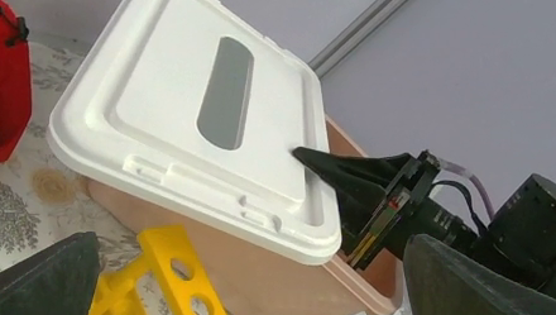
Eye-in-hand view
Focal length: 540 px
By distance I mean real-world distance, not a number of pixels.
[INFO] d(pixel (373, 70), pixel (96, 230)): 59.4 centimeters
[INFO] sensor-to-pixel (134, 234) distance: 49.9 centimeters
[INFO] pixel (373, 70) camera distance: 92.6 centimeters
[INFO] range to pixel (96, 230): 47.1 centimeters
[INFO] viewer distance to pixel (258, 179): 38.3 centimeters
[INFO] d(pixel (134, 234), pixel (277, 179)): 17.6 centimeters
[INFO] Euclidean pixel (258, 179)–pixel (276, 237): 4.6 centimeters
